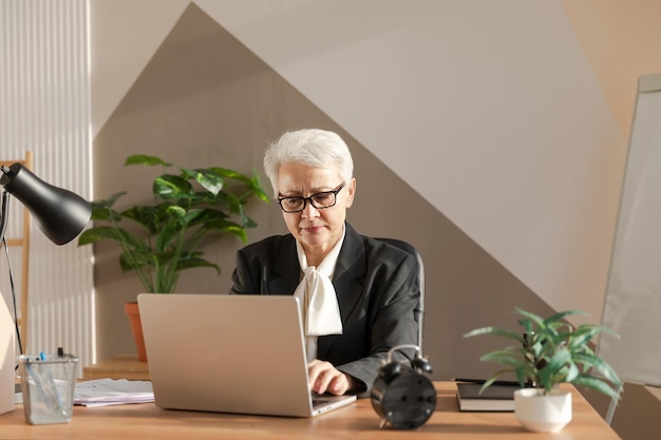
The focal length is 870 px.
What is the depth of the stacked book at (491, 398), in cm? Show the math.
Endpoints: (456, 396), (513, 398)
Physical size ≈ 11.4 cm
Size in the image = sqrt((513 - 456)^2 + (398 - 396)^2) = 57 px
Distance = focal length * physical size / size in the image = 870 * 11.4 / 57 = 174.0 cm
